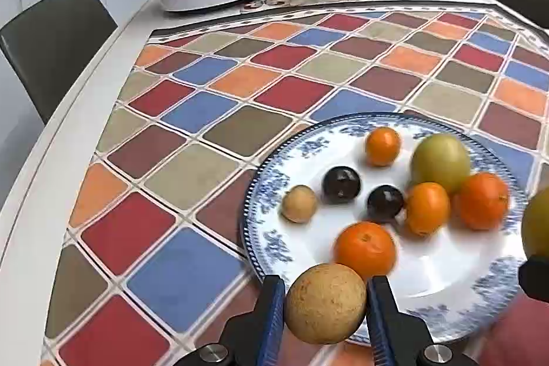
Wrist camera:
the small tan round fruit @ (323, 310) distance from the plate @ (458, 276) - 15 centimeters
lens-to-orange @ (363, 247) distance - 21 centimeters
